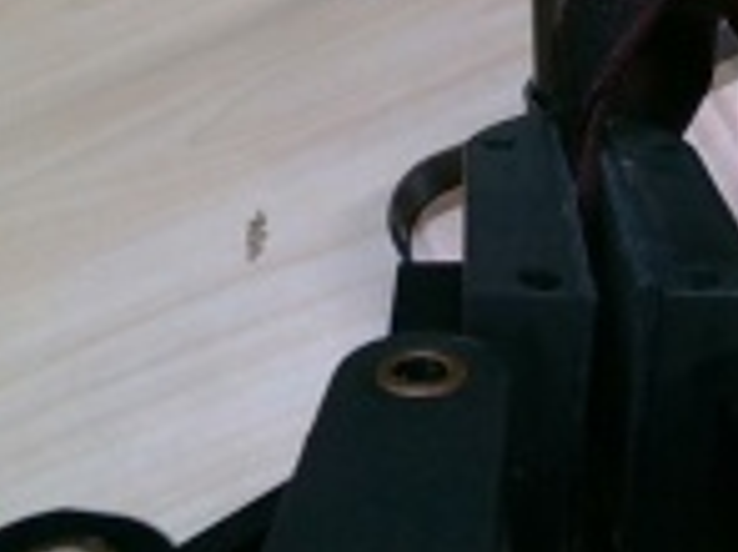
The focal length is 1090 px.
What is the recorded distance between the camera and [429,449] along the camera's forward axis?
0.069 m

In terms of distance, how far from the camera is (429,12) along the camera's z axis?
34.2 cm

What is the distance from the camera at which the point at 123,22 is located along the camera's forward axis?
14.22 inches

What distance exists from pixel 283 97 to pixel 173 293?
0.226 ft

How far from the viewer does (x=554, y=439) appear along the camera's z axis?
8.6cm

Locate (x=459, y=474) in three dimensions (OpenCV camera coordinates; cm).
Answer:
(0.6, 1.2, 6.7)

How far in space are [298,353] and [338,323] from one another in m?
0.014

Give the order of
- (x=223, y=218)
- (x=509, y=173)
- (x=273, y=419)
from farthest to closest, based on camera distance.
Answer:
1. (x=223, y=218)
2. (x=273, y=419)
3. (x=509, y=173)

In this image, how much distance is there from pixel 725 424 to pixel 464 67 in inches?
10.27

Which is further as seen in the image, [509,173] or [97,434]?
[97,434]

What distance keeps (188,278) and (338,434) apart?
0.255 m

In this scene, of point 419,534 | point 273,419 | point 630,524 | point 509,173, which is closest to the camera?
point 419,534

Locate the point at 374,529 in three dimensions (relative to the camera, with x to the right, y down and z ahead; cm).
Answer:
(0.0, 1.4, 6.3)

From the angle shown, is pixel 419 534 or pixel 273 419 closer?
pixel 419 534

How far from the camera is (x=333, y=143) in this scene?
1.080 feet

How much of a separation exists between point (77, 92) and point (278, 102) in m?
0.066

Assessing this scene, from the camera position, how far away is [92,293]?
325 mm

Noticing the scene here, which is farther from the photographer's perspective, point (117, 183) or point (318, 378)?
point (117, 183)

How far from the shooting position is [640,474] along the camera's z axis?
8.6 centimetres

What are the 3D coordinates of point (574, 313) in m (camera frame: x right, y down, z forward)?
(0.016, 0.003, 0.084)

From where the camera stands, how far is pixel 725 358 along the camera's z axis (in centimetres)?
8.3

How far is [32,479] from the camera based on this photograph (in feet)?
1.007

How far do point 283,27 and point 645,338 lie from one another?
28.3 centimetres
